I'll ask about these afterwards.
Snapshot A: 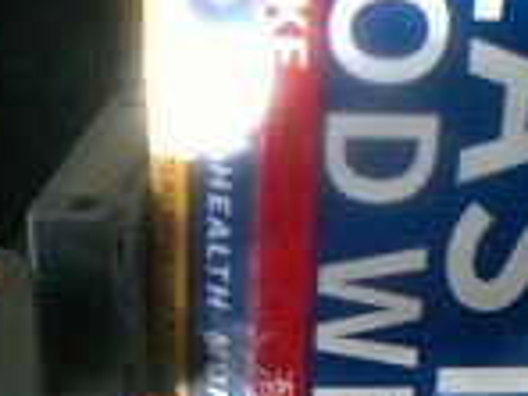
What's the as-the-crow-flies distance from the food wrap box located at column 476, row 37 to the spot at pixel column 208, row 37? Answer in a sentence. The straight-line distance between the food wrap box located at column 476, row 37 and the spot at pixel column 208, row 37 is 2.5 cm.
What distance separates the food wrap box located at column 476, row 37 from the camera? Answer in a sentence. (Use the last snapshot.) The distance from the camera to the food wrap box located at column 476, row 37 is 7.1 cm.
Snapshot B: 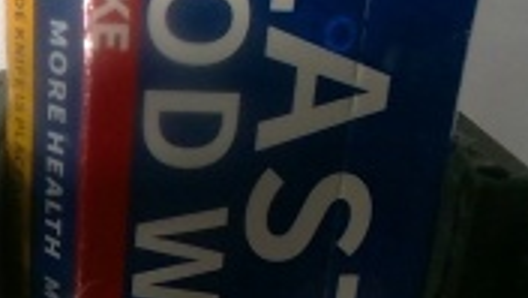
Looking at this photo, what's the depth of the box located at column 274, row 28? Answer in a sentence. The range from the camera to the box located at column 274, row 28 is 7.2 cm.
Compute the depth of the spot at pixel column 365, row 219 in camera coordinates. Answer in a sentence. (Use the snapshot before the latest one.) The range from the camera to the spot at pixel column 365, row 219 is 7.9 cm.
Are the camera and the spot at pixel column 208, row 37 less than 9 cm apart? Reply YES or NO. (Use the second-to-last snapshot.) YES
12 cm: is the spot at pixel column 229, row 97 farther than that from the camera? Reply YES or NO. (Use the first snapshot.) NO
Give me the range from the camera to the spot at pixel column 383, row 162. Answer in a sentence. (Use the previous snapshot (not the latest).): Looking through the camera, the spot at pixel column 383, row 162 is about 7.7 cm away.
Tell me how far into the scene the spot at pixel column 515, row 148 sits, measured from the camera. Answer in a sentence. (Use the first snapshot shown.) The distance between the lens and the spot at pixel column 515, row 148 is 7.6 cm.
